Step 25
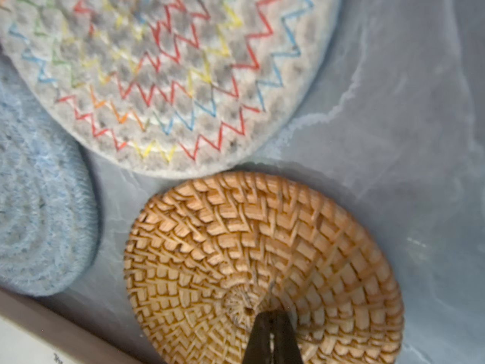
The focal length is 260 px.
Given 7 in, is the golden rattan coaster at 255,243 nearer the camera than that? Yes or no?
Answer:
yes
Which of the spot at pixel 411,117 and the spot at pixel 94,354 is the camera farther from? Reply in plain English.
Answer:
the spot at pixel 94,354
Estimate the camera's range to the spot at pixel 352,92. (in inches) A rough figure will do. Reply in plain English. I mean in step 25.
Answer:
The depth is 3 in.
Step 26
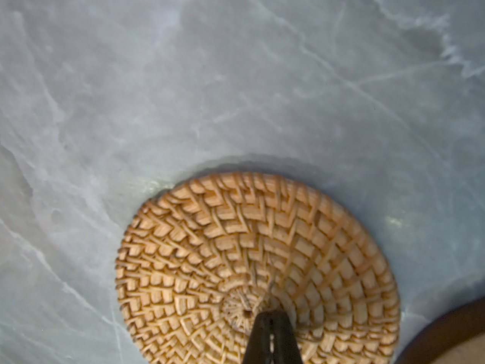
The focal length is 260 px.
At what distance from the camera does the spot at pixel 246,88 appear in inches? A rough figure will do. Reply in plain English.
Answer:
It's 3 in away.
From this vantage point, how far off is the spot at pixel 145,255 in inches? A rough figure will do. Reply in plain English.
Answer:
Approximately 4 in.
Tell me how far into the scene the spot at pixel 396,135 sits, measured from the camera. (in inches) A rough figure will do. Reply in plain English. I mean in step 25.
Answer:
The depth is 3 in.
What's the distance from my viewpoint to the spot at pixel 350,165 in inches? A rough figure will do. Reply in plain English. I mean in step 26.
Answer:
Looks like 3 in.
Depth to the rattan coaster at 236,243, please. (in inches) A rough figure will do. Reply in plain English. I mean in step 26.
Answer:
Estimated at 4 in.
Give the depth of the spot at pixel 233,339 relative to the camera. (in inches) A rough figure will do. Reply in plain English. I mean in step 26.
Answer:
Roughly 4 in from the viewpoint.
